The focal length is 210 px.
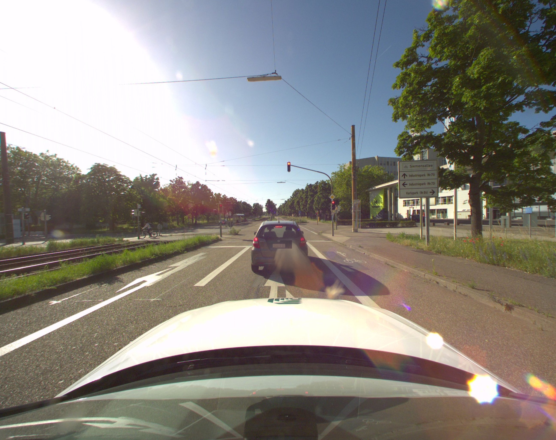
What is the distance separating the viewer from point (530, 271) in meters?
5.44

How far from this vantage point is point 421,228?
90.0 feet

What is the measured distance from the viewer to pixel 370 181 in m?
51.1

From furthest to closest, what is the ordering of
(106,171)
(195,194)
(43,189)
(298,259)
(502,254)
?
(195,194)
(43,189)
(106,171)
(502,254)
(298,259)

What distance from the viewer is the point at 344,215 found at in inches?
1935

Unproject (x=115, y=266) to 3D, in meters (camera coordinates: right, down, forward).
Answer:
(-5.12, 1.44, 6.41)

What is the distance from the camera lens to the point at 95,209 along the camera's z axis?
34.8 m

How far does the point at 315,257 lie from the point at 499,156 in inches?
372

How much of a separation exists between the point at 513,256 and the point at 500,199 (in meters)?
7.39

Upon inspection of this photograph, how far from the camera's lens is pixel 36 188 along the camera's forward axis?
1613 inches

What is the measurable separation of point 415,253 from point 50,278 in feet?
37.6

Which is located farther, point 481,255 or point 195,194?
point 195,194

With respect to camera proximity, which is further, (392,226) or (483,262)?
(392,226)

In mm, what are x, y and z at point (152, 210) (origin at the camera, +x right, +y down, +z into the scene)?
(-27711, -1712, 44591)

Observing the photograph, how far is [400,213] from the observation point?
79.6m

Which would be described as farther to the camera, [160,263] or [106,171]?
[106,171]

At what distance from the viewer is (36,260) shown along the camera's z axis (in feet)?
32.0

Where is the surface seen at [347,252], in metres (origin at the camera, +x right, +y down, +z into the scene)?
(3.10, 1.55, 9.83)

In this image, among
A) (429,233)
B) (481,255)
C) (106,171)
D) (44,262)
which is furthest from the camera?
(106,171)

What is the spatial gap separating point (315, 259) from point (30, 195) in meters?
60.1

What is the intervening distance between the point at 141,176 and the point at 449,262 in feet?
164

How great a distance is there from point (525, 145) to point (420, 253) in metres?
6.09

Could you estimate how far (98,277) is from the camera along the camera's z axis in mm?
5619
